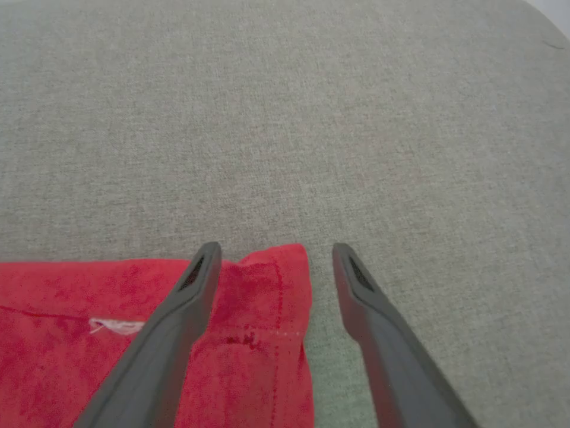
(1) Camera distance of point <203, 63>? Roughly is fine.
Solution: About 7 in.
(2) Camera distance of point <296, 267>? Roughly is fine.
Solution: About 5 in.
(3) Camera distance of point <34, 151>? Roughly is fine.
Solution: About 6 in.
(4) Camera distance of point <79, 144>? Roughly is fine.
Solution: About 6 in.
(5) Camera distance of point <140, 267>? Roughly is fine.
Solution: About 5 in.
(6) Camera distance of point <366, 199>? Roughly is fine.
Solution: About 6 in.
